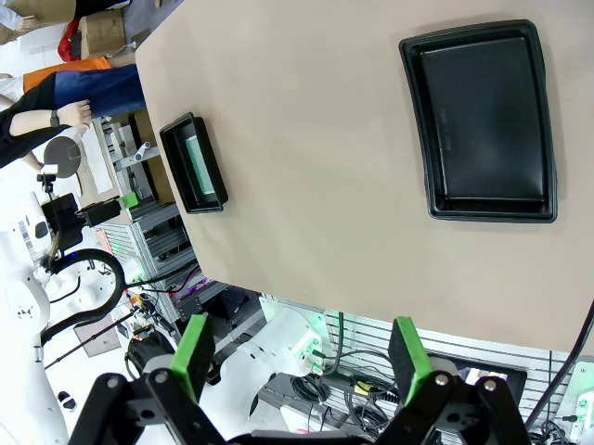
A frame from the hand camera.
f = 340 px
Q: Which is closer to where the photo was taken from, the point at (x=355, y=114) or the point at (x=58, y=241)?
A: The point at (x=355, y=114).
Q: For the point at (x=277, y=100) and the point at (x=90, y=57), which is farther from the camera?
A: The point at (x=90, y=57).
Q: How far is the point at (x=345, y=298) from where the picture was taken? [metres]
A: 0.525 m.
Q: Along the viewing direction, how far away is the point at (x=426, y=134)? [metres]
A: 0.306 m.
